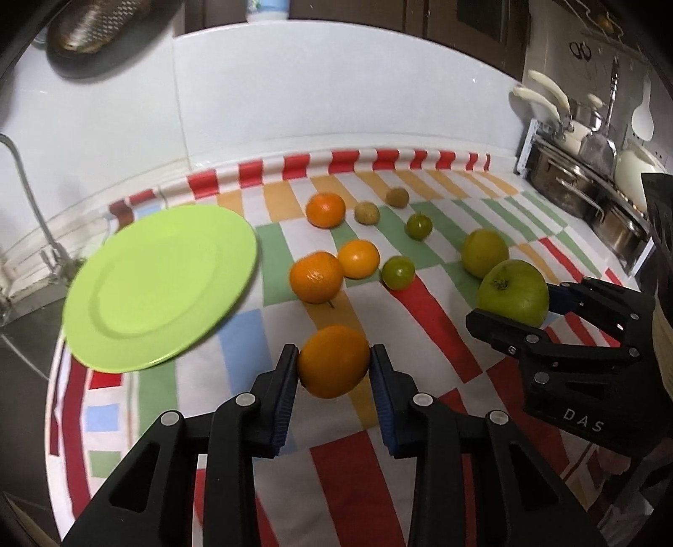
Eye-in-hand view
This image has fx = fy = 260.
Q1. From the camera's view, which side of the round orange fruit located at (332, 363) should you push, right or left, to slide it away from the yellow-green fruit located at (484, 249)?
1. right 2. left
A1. 1

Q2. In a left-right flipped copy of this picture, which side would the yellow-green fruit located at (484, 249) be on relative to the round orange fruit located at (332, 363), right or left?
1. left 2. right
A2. 1

